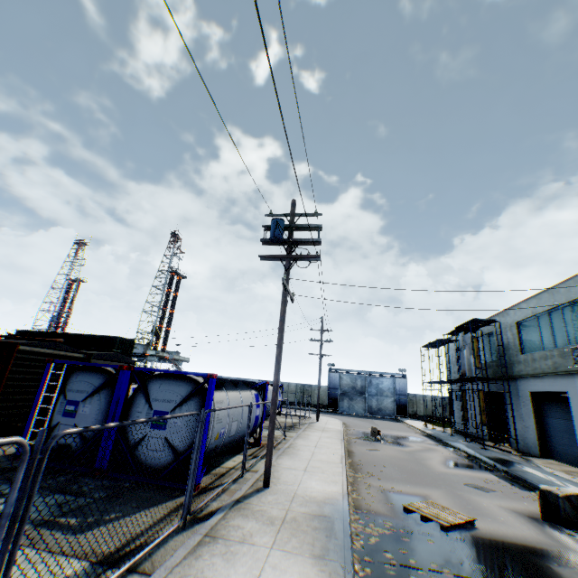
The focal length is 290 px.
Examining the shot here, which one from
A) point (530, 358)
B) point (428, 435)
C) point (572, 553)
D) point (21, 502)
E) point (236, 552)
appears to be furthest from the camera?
point (428, 435)

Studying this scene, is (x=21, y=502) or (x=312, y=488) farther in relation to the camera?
(x=312, y=488)

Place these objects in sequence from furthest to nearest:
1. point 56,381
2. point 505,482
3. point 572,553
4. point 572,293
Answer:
point 572,293
point 505,482
point 56,381
point 572,553

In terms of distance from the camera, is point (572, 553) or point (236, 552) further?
point (572, 553)

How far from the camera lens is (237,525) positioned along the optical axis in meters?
6.09

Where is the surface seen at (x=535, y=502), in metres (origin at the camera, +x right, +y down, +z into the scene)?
(8.54, 7.41, 10.03)

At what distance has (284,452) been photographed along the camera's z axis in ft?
43.3

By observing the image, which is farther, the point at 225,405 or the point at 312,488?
the point at 225,405

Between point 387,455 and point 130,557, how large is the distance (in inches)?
559

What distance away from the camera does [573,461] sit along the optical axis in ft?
53.0

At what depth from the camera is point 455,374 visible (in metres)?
31.9

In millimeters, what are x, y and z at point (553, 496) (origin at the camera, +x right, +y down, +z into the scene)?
(7705, 6046, 8430)

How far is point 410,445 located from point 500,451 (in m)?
6.05

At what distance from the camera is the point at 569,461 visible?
16.5 meters

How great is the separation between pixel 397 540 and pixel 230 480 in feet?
14.6

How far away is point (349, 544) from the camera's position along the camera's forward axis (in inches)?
227

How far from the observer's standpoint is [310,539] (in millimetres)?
5785

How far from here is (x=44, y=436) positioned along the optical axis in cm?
297

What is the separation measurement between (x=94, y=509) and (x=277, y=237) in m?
8.77

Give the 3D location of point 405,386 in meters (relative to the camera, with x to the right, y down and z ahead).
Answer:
(17.14, 14.47, 42.69)

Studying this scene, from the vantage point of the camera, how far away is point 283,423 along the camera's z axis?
23375 millimetres

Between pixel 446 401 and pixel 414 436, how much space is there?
21415 millimetres

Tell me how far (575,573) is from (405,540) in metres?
3.21
